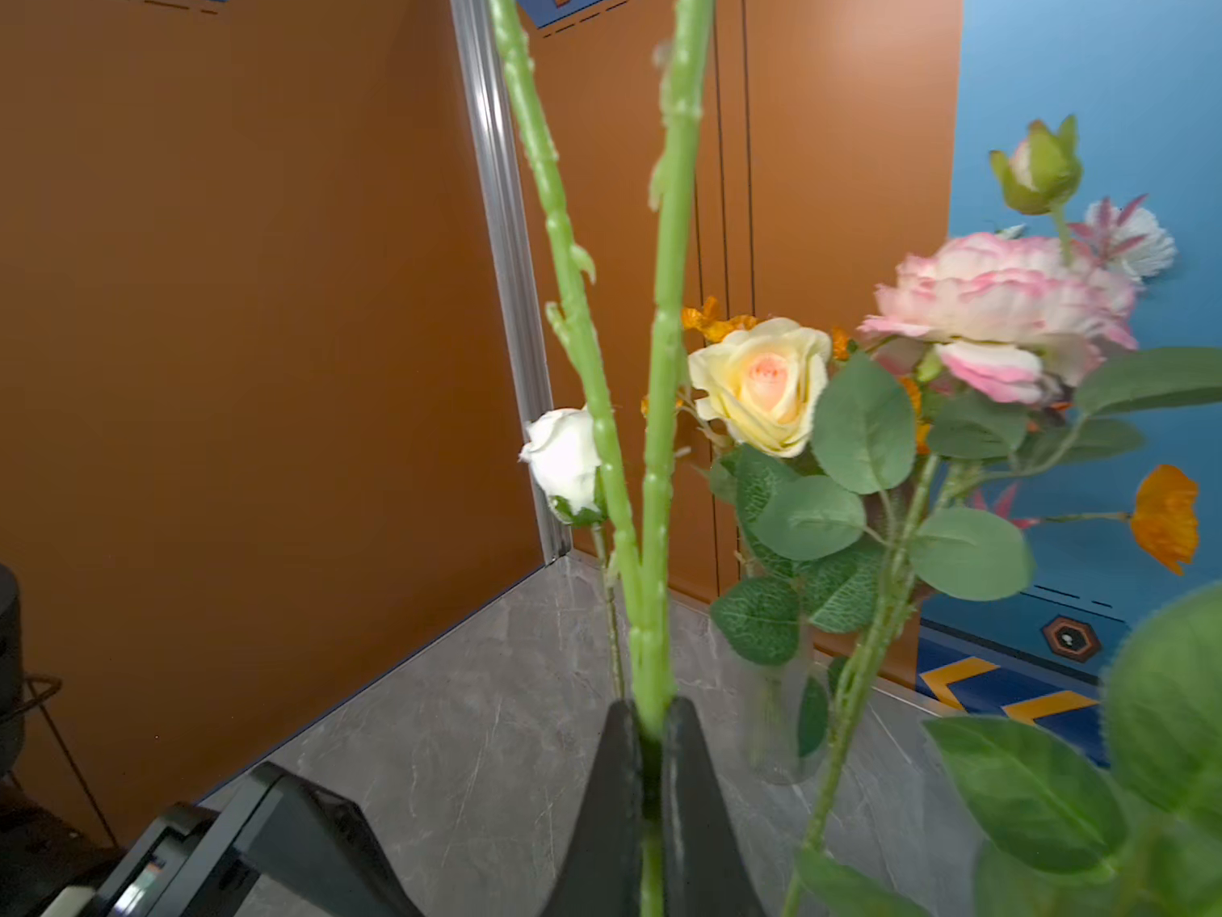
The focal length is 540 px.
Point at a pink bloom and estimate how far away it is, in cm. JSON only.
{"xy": [991, 299], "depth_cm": 17.3}
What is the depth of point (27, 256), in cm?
48.7
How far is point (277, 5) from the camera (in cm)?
60.6
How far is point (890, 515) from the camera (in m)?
0.202
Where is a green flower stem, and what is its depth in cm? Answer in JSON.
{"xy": [641, 649], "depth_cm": 9.1}
